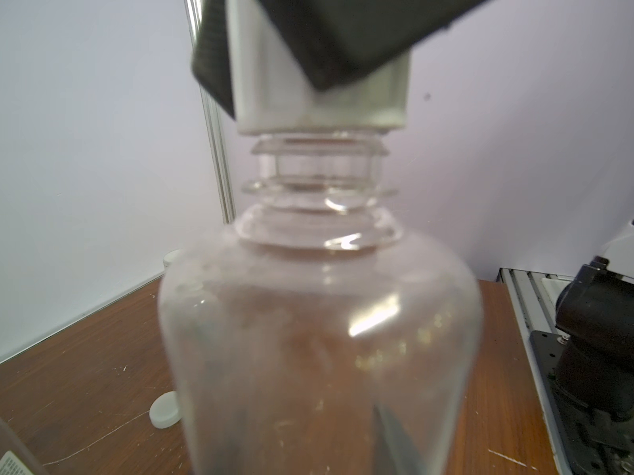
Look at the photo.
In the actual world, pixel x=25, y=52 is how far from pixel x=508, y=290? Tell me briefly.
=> Approximately 86.5 cm.
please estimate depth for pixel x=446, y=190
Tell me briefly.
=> 54.5 cm.
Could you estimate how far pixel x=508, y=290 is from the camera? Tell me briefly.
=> That's 50.5 cm.
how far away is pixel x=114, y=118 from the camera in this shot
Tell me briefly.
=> About 49.9 cm.
